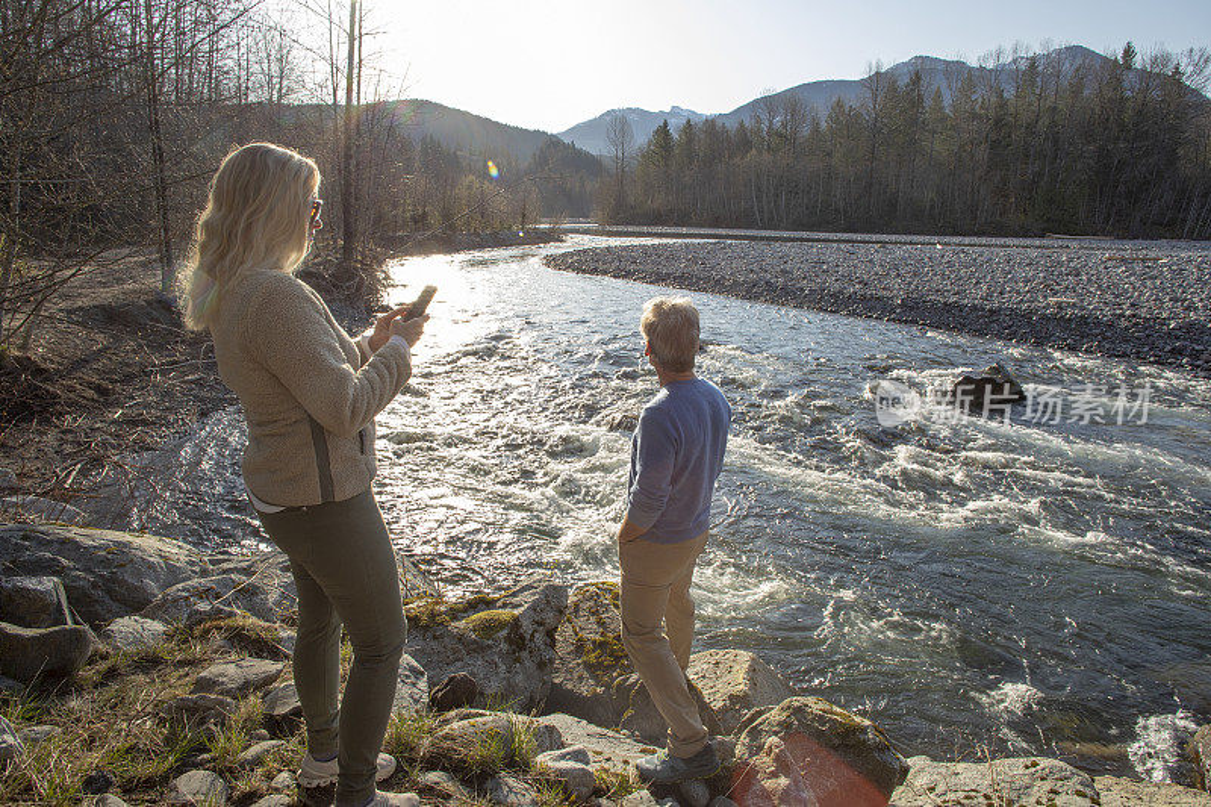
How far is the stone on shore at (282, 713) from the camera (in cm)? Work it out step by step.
Edges: (281, 683), (281, 737)
Real span: about 22.4 cm
Apparent span = 737 - 683 = 54 px
Focal length: about 670 px
Depth = focal length * real span / apparent span = 670 * 22.4 / 54 = 277.9 cm
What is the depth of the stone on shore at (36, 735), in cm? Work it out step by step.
Edges: (22, 742), (57, 726)
Real span: about 14.2 cm
Apparent span = sqrt((57 - 22)^2 + (742 - 726)^2) = 38 px
Depth = focal length * real span / apparent span = 670 * 14.2 / 38 = 250.4 cm
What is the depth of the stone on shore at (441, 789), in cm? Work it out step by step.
Edges: (418, 776), (474, 802)
Real span: about 22.4 cm
Apparent span = sqrt((474 - 418)^2 + (802 - 776)^2) = 62 px
Depth = focal length * real span / apparent span = 670 * 22.4 / 62 = 242.1 cm
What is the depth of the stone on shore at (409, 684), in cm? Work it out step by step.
Edges: (409, 654), (400, 714)
Real span: about 29.2 cm
Apparent span = sqrt((409 - 400)^2 + (714 - 654)^2) = 61 px
Depth = focal length * real span / apparent span = 670 * 29.2 / 61 = 320.7 cm
